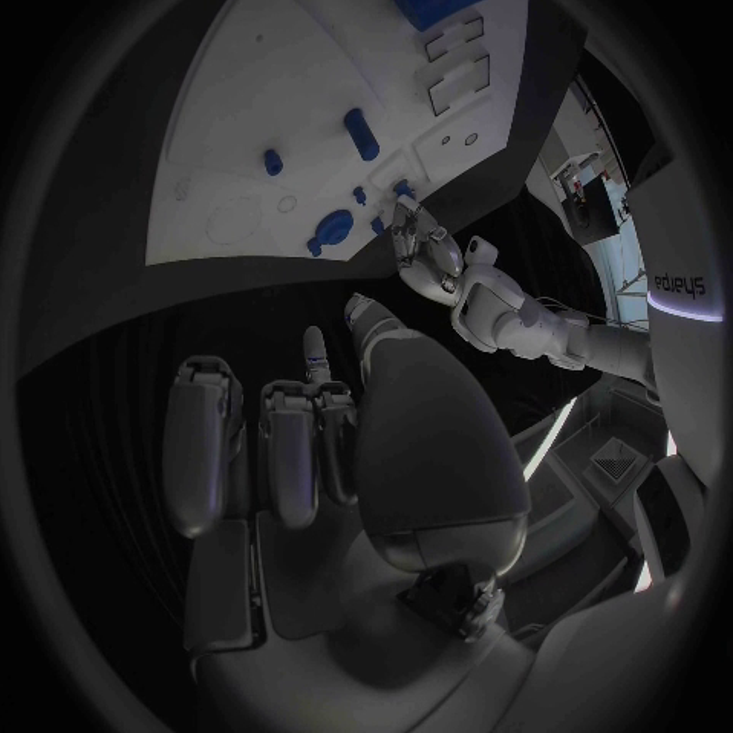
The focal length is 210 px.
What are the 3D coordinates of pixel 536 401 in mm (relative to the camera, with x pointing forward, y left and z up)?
(1029, -1074, -177)

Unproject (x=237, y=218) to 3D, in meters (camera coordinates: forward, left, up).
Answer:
(0.171, 0.137, 0.128)

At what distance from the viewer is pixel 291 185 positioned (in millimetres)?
164

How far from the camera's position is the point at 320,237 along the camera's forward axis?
282 millimetres

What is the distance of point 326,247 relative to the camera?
350 millimetres

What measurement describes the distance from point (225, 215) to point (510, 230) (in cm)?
146.5

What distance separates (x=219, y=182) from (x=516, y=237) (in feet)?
4.909

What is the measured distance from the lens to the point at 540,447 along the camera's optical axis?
1304mm

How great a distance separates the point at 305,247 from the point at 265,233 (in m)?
0.094

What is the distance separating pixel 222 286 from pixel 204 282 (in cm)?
4.2

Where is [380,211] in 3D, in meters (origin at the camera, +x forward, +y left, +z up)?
(0.323, -0.026, 0.219)

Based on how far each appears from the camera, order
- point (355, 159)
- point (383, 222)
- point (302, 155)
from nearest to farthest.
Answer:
point (302, 155) → point (355, 159) → point (383, 222)

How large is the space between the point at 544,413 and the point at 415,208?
1.408m

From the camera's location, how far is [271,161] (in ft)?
0.383

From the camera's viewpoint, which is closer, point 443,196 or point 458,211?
point 443,196

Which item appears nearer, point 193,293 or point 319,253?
point 193,293

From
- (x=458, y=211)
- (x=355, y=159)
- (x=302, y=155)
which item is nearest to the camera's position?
(x=302, y=155)

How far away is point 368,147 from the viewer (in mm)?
124

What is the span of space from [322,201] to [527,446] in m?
2.423

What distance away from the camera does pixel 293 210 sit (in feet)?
0.707

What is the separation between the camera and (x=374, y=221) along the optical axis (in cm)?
34.0

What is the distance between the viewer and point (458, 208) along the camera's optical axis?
46.1 centimetres

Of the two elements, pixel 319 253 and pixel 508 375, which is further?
pixel 508 375
